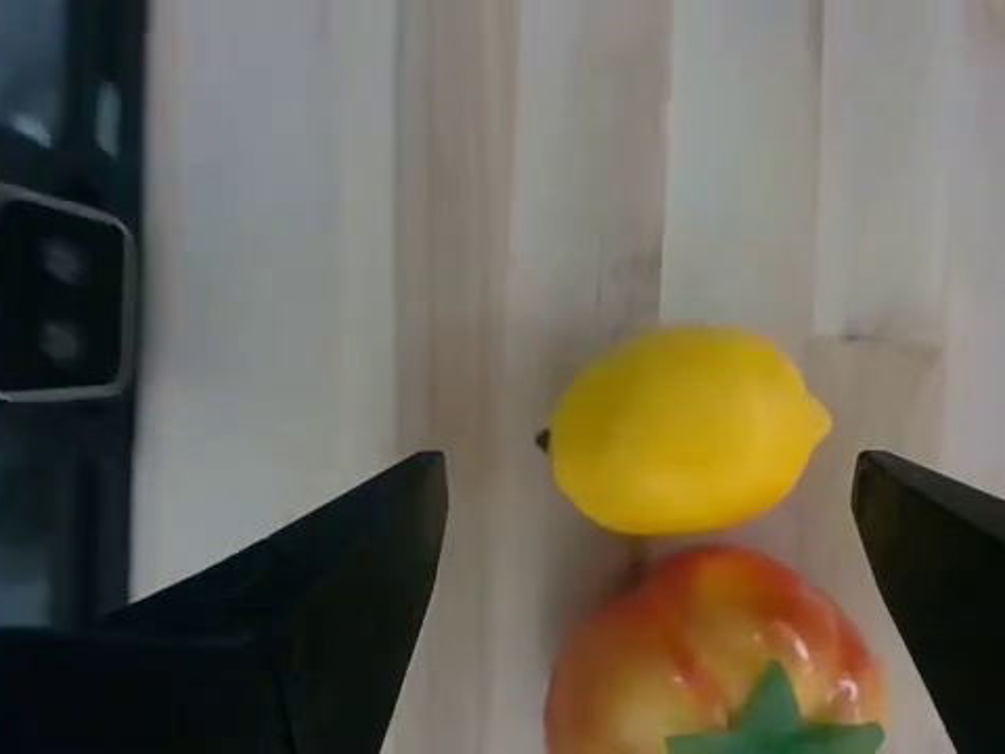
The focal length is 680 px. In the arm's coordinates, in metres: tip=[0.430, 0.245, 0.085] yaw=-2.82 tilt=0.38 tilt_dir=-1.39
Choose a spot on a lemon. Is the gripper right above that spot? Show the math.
Lemon: at (683, 430)
Where the gripper would land: (640, 458)
Offset right in the picture ≈ 0.009 m
Offset up in the picture ≈ 0.006 m
Picture right, in the arm's axes = (cos(yaw), sin(yaw)) = (cos(-2.82), sin(-2.82)) = (-0.949, -0.316)
Picture up, in the arm's axes = (-sin(yaw), cos(yaw)) = (0.316, -0.949)
Move = offset right · picture right + offset up · picture up = 0.009 · (-0.949, -0.316) + 0.006 · (0.316, -0.949) = (-0.007, -0.009) m
Goal = tip + move = (0.430, 0.245) + (-0.007, -0.009) = (0.423, 0.236) m
Distance to move = √((-0.007)² + (-0.009)²) = 0.011 m
Lined up (within 0.02 m)? 0.011 < 0.02, so yes
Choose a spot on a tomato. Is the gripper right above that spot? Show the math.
Tomato: at (719, 652)
Where the gripper would land: (640, 458)
Offset right in the picture ≈ 0.016 m
Offset up in the picture ≈ -0.040 m
Picture right, in the arm's axes = (cos(yaw), sin(yaw)) = (cos(-2.82), sin(-2.82)) = (-0.949, -0.316)
Picture up, in the arm's axes = (-sin(yaw), cos(yaw)) = (0.316, -0.949)
Move = offset right · picture right + offset up · picture up = 0.016 · (-0.949, -0.316) + (-0.040) · (0.316, -0.949) = (-0.028, 0.033) m
Goal = tip + move = (0.430, 0.245) + (-0.028, 0.033) = (0.402, 0.278) m
Distance to move = √((-0.028)² + 0.033²) = 0.043 m
Lined up (within 0.02 m)? 0.043 ≥ 0.02, so no
